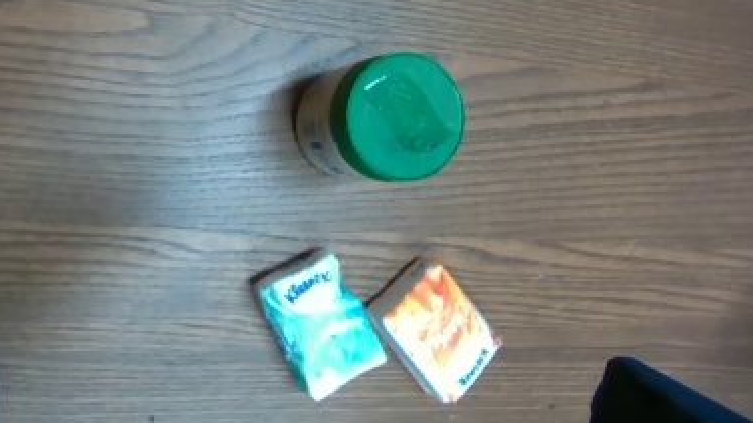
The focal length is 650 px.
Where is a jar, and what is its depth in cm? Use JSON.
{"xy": [383, 109], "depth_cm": 32.2}
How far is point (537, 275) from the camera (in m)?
0.447
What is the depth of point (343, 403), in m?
0.408
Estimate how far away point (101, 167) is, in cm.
36.8
